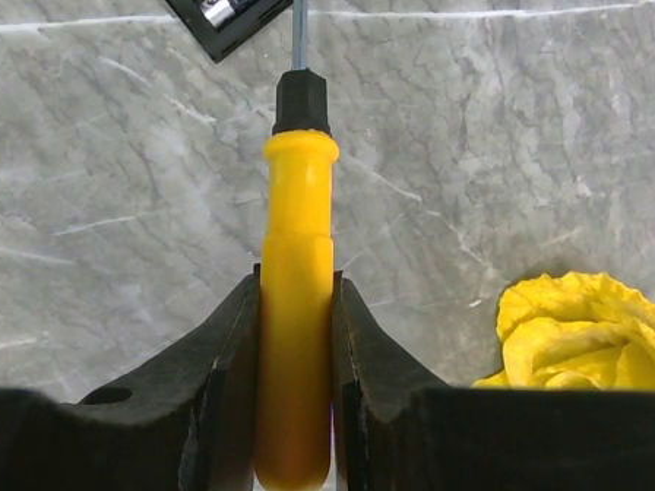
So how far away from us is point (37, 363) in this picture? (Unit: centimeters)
24.6 cm.
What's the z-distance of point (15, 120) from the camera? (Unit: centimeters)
19.4 cm.
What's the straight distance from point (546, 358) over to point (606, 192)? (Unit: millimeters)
100 mm.
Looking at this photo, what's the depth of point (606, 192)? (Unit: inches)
12.4 in.
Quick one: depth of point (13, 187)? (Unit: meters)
0.205 m.
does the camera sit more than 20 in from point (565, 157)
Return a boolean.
False
